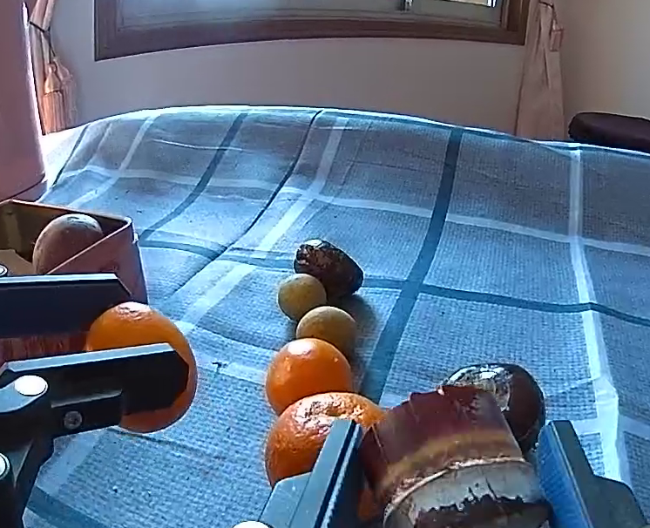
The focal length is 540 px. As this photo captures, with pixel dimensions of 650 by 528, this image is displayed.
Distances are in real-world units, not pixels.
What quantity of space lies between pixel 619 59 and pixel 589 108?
0.953 ft

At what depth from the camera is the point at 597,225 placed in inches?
14.57

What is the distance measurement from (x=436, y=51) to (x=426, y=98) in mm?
182

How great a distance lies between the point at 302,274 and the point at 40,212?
0.200 metres

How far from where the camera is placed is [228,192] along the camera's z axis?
444 millimetres

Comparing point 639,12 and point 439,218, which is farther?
point 639,12

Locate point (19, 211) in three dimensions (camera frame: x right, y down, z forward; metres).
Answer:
(-0.226, -0.040, 0.345)

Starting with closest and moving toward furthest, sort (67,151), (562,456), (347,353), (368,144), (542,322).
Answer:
1. (562,456)
2. (347,353)
3. (542,322)
4. (368,144)
5. (67,151)

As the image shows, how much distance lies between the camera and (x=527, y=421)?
6.86 inches

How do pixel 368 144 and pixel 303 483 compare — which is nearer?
pixel 303 483

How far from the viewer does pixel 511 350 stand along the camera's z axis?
25.3 cm

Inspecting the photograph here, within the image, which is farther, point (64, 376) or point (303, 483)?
point (64, 376)

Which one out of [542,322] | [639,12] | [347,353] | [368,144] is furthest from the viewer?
[639,12]

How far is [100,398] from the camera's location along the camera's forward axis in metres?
0.117

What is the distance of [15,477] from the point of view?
8.5 cm

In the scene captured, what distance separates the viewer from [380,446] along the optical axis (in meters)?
0.104

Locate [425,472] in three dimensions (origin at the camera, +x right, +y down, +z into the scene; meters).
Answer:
(0.018, 0.039, 0.092)

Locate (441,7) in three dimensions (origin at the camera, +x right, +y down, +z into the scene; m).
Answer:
(0.405, -1.004, 1.879)

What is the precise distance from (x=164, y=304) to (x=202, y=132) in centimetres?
25.7

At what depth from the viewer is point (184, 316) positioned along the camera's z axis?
0.920 feet

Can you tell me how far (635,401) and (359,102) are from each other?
1.627 m

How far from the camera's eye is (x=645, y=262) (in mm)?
337

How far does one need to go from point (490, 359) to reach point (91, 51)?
1206 mm
